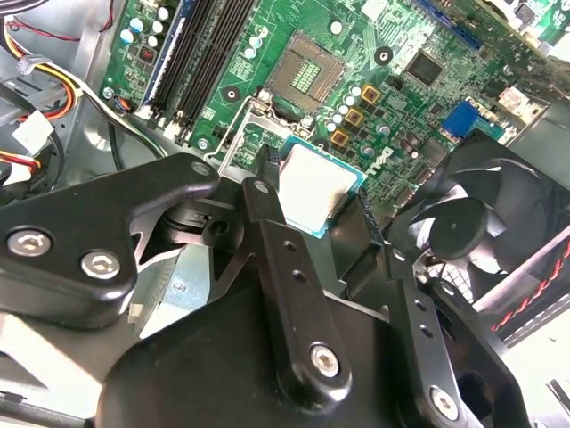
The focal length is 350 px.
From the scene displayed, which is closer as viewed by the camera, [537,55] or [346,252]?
[346,252]

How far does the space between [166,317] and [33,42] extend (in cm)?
21.4

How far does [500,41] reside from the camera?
7.23 inches

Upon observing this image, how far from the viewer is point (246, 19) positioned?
0.221 m

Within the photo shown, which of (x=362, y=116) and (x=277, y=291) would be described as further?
(x=362, y=116)

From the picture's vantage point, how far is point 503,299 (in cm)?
15.3

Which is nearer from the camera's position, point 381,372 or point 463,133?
point 381,372

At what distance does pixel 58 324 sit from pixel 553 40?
303 millimetres

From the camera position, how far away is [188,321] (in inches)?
2.61

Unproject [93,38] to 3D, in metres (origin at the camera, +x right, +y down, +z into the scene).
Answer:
(-0.127, -0.115, 0.231)

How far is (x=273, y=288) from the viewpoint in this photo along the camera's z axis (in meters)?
0.074

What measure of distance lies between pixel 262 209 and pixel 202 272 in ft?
0.308

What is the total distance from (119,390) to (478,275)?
0.544ft

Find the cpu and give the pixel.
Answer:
[318,186]

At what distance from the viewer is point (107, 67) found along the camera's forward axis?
0.235m

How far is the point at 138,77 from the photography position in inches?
9.37

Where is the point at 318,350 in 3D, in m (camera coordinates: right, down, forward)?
(0.006, 0.025, 0.064)

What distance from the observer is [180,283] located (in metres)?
0.168

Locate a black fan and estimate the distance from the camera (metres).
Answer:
(499, 215), 0.177 metres
